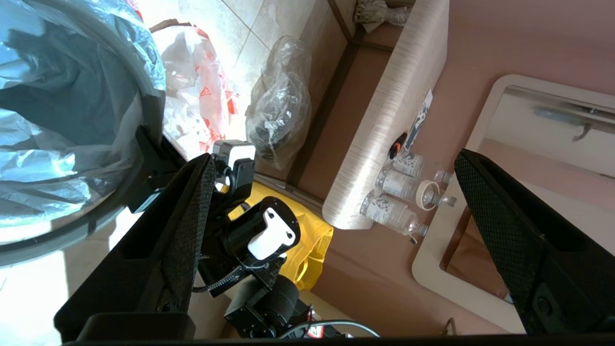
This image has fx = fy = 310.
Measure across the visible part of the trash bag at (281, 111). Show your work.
Physical size ≈ 36.3 cm
Endpoints: (262, 158), (307, 49)
Size in the image = sqrt((307 - 262)^2 + (158 - 49)^2) = 118 px
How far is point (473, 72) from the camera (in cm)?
103.1
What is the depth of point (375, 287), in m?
1.060
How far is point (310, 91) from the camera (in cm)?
113.7
